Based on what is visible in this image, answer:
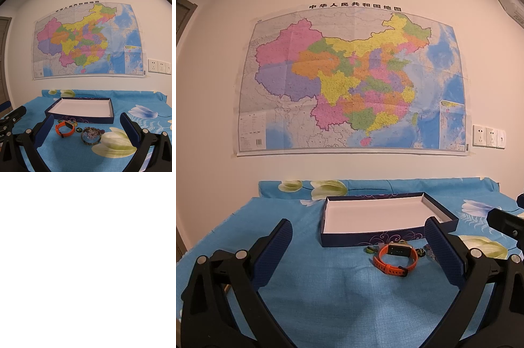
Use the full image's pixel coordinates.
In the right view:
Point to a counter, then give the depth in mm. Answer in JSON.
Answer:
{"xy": [313, 289], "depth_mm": 188}

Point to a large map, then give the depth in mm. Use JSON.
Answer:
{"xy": [354, 80], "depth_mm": 490}

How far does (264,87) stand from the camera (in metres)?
0.492

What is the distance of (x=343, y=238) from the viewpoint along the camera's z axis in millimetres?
284

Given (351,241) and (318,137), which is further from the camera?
(318,137)

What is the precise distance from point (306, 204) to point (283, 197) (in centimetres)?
13.4

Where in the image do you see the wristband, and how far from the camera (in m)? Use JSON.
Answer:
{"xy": [395, 258], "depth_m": 0.252}

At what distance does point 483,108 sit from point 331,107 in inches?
25.47

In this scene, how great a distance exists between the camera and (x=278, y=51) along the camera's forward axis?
1.501ft

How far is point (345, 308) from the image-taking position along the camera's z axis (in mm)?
158

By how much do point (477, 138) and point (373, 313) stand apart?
0.714m

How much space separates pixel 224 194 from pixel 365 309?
0.732 meters

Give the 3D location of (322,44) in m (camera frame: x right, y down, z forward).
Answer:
(-0.107, -0.467, 0.455)

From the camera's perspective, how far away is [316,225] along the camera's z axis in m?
0.361

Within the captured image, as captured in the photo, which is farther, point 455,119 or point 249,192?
point 249,192

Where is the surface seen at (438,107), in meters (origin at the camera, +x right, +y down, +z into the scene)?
(0.322, -0.248, 0.509)

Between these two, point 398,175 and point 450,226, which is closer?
point 450,226

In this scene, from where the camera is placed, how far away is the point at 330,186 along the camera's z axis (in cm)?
55.3

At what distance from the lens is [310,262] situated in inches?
9.68

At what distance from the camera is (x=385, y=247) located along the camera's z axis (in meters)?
0.259
